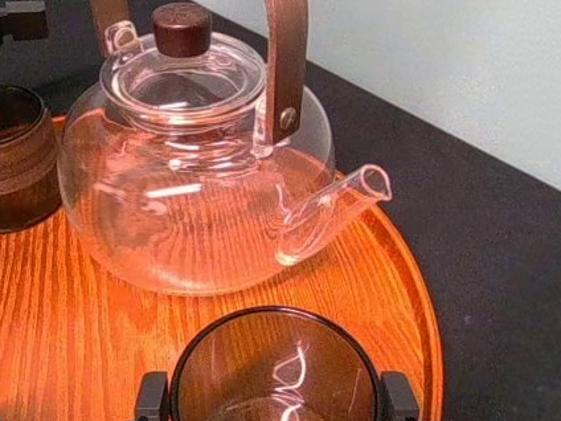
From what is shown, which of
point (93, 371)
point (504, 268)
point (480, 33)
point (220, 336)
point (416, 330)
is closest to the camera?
point (220, 336)

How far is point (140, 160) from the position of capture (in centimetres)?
23.0

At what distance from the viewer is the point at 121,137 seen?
235 millimetres

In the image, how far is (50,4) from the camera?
0.578m

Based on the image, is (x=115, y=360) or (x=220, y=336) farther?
(x=115, y=360)

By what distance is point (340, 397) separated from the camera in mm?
186

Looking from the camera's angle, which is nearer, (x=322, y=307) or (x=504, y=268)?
(x=322, y=307)

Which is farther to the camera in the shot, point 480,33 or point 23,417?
point 480,33

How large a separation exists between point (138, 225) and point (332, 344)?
0.351 feet

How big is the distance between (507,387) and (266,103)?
0.165m

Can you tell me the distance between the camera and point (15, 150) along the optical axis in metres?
0.267

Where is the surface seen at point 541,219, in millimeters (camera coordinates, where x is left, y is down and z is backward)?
(-160, 6, -326)

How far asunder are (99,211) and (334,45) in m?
0.295

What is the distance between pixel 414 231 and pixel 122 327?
0.175 m

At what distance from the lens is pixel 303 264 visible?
0.283m

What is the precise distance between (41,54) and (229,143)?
1.130 feet

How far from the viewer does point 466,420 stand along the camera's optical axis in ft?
0.729

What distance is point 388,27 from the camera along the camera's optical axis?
411mm

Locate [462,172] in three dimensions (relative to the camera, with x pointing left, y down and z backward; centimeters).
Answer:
(-12.3, -2.5, -36.0)

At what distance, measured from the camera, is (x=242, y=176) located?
0.228 m

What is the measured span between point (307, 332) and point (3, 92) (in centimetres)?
24.3

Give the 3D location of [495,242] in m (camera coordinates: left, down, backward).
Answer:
(-0.125, 0.019, -0.307)

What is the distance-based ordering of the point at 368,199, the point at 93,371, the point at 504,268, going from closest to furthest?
the point at 368,199, the point at 93,371, the point at 504,268
